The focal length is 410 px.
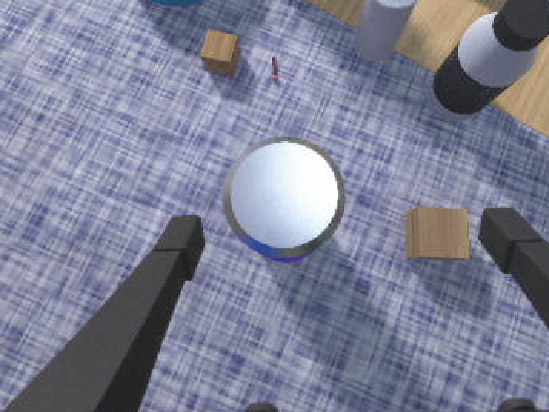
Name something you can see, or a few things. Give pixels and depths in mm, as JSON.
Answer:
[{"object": "can", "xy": [283, 197], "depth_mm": 170}, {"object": "block", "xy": [437, 234], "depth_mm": 264}, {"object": "cylinder", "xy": [386, 11], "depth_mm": 254}, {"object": "bottle", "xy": [491, 56], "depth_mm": 228}]

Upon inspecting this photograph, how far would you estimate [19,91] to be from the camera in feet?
1.074

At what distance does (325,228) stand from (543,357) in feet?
0.744

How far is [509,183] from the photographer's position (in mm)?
300

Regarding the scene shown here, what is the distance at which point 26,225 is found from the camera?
12.23 inches

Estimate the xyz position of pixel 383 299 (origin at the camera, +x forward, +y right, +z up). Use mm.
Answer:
(292, 80, -67)

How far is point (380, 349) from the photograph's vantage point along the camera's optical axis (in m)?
0.287

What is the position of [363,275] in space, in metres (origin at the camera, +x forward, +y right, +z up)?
(0.295, 0.066, -0.051)

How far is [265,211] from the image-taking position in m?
0.169

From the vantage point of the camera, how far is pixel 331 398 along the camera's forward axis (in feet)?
0.929

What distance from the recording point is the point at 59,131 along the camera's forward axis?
0.321 metres

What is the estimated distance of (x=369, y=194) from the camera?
0.303 meters
